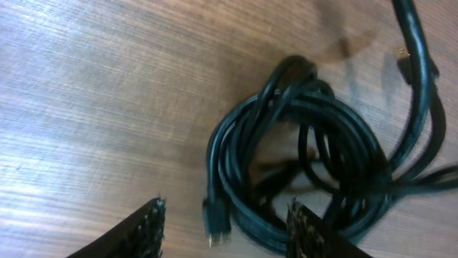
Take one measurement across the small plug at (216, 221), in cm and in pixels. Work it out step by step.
True span ≈ 1.4 cm
Opposite edges: (205, 223), (229, 220)
Span in the image = √((229 − 205)² + (223 − 220)²) = 24 px
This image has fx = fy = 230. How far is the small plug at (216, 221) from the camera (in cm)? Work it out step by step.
Depth = focal length × true span ÷ span in the image = 230 × 1.4 ÷ 24 = 13.4 cm
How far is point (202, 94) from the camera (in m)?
0.14
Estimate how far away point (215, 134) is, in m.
0.14
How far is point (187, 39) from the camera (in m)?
0.13
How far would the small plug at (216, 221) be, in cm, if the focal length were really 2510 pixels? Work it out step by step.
Depth = focal length × true span ÷ span in the image = 2510 × 1.4 ÷ 24 = 146.4 cm
